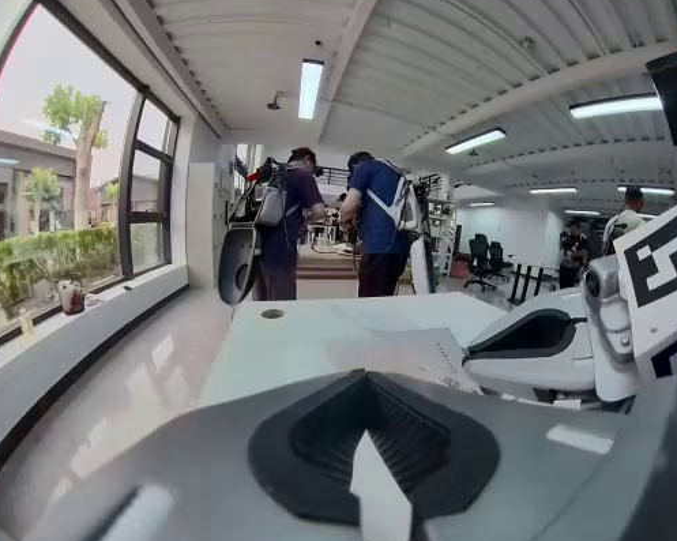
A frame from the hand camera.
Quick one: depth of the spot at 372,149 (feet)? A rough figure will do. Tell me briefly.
Roughly 14 feet from the viewpoint.
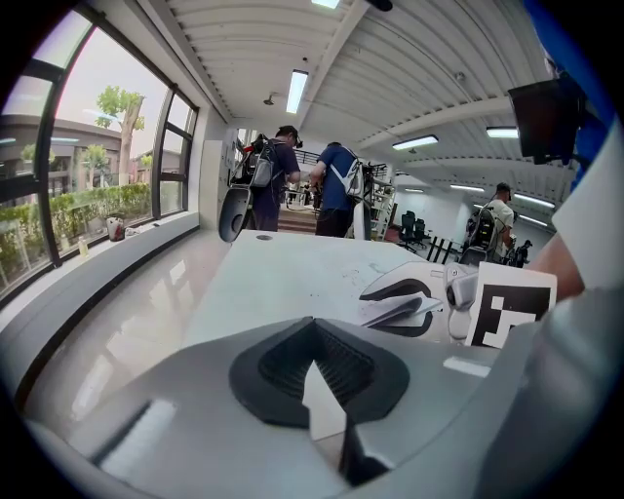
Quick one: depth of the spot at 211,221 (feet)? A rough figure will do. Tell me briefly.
Roughly 9 feet from the viewpoint.
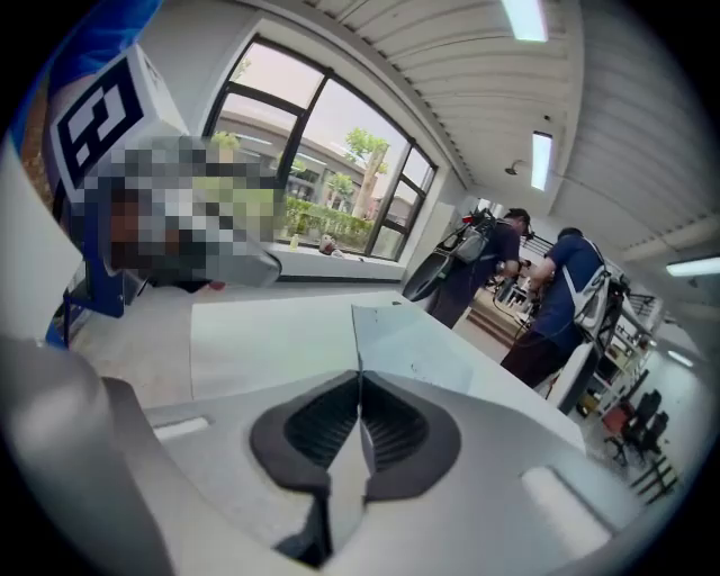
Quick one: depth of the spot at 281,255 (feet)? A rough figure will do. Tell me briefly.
Roughly 6 feet from the viewpoint.
